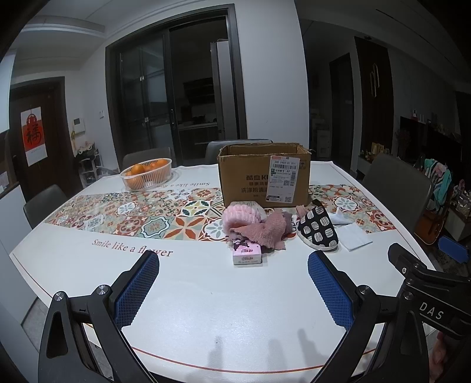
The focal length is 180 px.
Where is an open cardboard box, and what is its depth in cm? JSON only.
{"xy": [263, 174], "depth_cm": 44.5}
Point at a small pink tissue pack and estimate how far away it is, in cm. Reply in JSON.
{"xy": [246, 255], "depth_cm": 31.2}
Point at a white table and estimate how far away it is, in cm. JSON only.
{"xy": [206, 309], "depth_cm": 24.3}
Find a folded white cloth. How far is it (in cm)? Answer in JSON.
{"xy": [355, 240], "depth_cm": 32.8}
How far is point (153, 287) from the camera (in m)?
0.281
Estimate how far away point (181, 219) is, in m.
0.484
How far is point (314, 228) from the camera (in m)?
0.334
